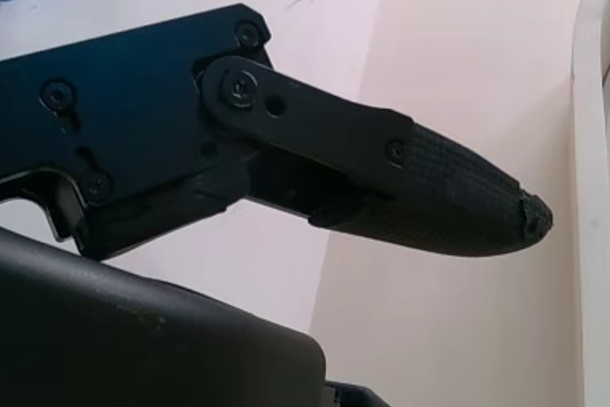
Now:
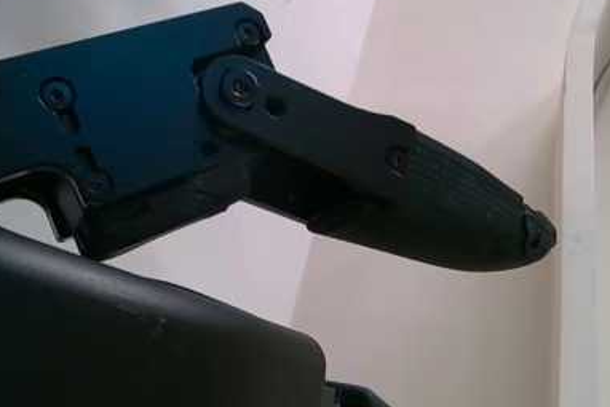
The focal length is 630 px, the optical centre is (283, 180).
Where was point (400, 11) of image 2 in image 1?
[404, 13]
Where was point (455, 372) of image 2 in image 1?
[479, 365]
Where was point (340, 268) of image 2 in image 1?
[359, 269]
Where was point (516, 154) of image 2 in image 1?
[528, 147]
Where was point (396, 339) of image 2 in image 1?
[418, 335]
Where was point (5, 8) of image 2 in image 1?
[17, 23]
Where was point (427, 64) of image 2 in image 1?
[434, 63]
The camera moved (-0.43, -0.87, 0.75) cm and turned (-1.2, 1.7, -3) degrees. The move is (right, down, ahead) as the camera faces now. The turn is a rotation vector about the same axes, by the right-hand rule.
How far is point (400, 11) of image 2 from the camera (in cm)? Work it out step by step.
Match in image 1: (404, 13)
Lens distortion: small
Corrected for the turn = (404, 13) rotated by (1.2, -1.7, 3) degrees = (394, 6)
Disparity in x = 394 - 400 = -6 px, too small to triangulate
Depth by eye ≈ 74.9 cm
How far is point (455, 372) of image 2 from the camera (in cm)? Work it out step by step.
Match in image 1: (479, 365)
Lens distortion: small
Corrected for the turn = (479, 365) rotated by (1.2, -1.7, 3) degrees = (448, 359)
Disparity in y = 359 - 372 = -13 px
Pixels from centre = 359 - 180 = 179 px
Depth = (focal length · move down - pixels from centre · move ahead) / disparity = (630 · (-0.87) - 179 · 0.75) / (-13) = (-548.1 - 134.25) / (-13) = -682.35 / (-13) = 52.5 cm
